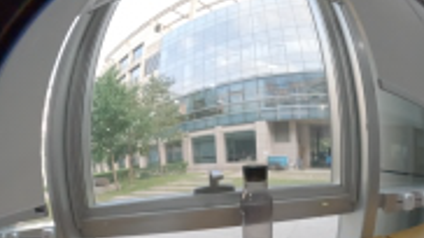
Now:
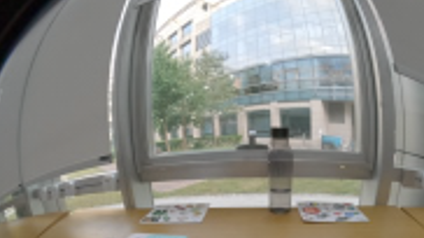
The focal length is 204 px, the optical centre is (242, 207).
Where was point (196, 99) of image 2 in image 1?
[143, 126]
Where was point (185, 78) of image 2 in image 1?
[132, 104]
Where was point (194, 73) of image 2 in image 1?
[141, 99]
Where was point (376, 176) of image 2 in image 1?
[360, 207]
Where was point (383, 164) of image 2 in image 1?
[368, 193]
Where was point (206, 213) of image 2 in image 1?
out of view
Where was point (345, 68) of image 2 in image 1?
[321, 86]
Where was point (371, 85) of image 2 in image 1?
[352, 104]
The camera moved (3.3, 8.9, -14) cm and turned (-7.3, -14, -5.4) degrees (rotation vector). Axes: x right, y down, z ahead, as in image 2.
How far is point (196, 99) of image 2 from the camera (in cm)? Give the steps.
Match in image 1: (143, 126)
Lens distortion: too large to triangulate
Depth by eye ~ 67.2 cm
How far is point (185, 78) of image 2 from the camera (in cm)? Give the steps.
Match in image 1: (132, 104)
Lens distortion: too large to triangulate
Depth by eye ~ 64.3 cm
